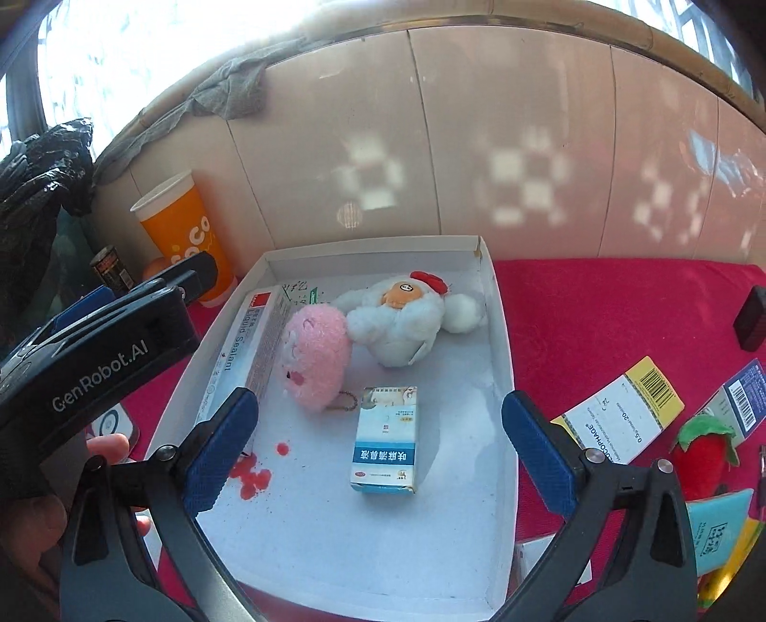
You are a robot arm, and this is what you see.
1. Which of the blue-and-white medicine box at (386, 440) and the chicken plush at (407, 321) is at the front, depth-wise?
It's the blue-and-white medicine box.
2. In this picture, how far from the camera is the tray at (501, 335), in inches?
Approximately 7.6 inches.
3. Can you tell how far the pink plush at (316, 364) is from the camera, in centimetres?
Its depth is about 18.5 centimetres.
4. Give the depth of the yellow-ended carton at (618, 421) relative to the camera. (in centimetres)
Approximately 13.4 centimetres.
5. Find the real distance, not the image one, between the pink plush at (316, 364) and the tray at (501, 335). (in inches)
About 5.0 inches apart.
